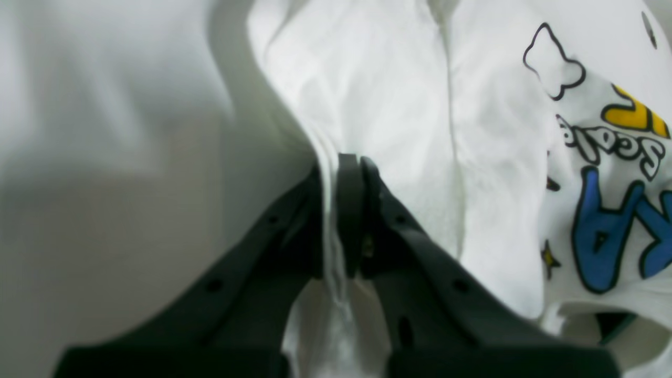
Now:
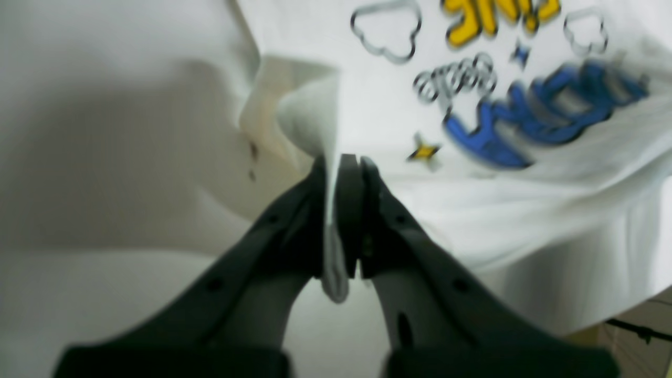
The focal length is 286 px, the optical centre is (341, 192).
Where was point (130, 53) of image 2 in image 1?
out of view
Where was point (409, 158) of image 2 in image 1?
out of view
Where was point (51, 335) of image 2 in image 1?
out of view
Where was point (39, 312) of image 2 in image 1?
out of view
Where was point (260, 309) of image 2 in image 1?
on the gripper
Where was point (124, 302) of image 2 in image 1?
out of view
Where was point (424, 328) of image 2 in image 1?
on the gripper
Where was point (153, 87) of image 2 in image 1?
out of view
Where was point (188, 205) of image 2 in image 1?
out of view
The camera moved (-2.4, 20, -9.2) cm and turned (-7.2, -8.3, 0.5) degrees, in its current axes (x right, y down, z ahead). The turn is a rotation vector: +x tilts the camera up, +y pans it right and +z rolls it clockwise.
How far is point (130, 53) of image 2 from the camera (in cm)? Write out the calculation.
In image 1: out of view, so can't triangulate
Depth by eye ≈ 16.0 cm
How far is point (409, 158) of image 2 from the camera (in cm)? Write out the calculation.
In image 1: out of view, so can't triangulate
Depth by eye ≈ 19.7 cm
